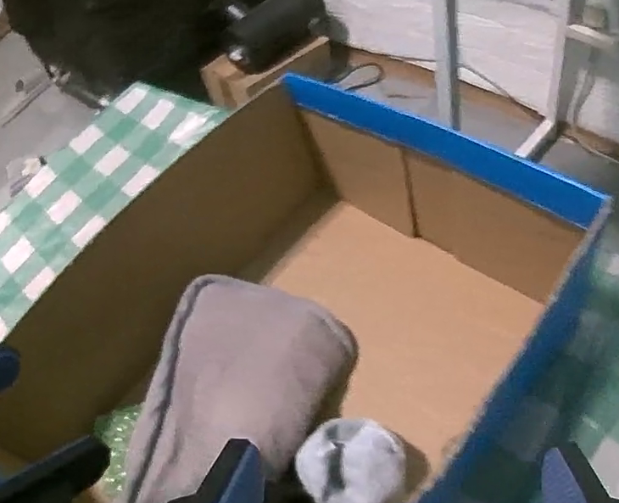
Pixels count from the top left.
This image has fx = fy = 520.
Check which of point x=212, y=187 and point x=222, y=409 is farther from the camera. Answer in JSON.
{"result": "point x=212, y=187"}

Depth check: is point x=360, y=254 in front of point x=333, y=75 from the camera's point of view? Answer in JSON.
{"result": true}

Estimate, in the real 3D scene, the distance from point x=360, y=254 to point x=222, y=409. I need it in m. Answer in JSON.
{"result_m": 0.148}

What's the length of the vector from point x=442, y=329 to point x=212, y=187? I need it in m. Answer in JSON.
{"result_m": 0.171}

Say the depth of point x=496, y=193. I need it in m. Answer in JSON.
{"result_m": 0.261}

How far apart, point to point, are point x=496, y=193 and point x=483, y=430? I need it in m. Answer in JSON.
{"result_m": 0.126}

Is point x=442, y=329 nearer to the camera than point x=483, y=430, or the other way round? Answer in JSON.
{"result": "point x=483, y=430"}

